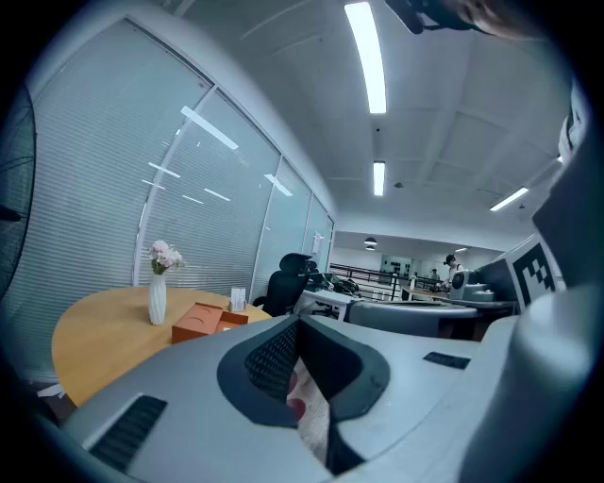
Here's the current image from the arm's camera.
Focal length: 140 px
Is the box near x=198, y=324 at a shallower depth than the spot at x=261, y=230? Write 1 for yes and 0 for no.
1
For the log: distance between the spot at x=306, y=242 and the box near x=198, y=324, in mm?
2382 mm
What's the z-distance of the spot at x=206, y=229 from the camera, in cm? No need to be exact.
102 cm
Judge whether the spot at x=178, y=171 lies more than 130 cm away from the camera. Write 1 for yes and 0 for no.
0
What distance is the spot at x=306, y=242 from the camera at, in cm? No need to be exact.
274 cm
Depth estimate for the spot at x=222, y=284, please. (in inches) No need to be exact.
47 in
